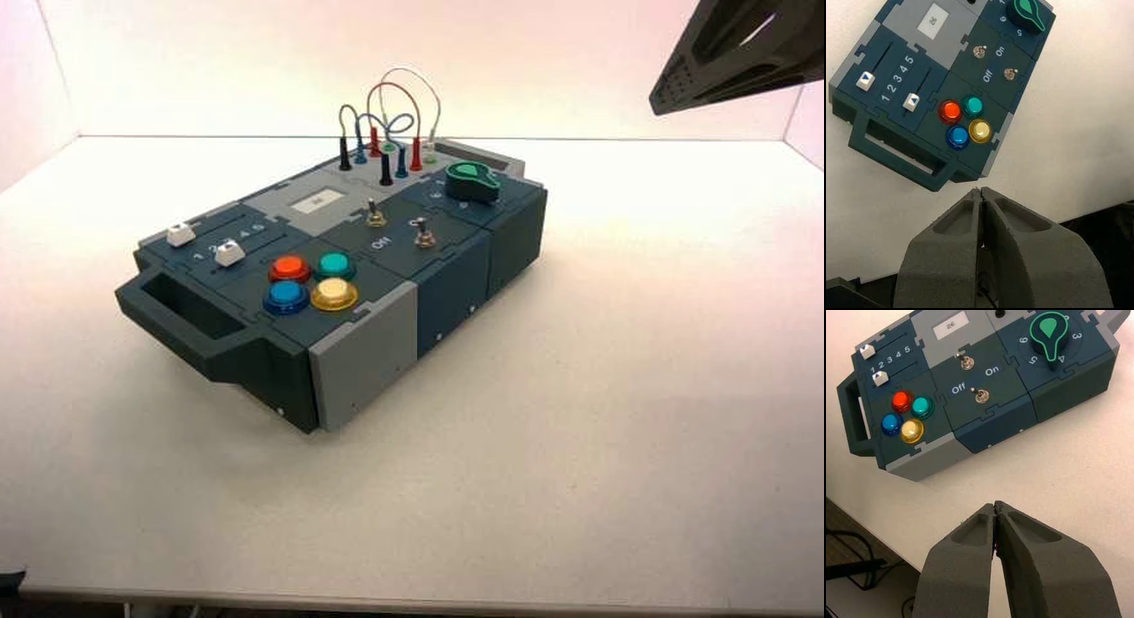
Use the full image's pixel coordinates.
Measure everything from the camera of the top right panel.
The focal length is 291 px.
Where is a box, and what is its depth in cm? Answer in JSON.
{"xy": [940, 87], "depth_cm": 37.7}
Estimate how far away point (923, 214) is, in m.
0.434
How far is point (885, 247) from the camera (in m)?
0.406
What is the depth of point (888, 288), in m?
0.300
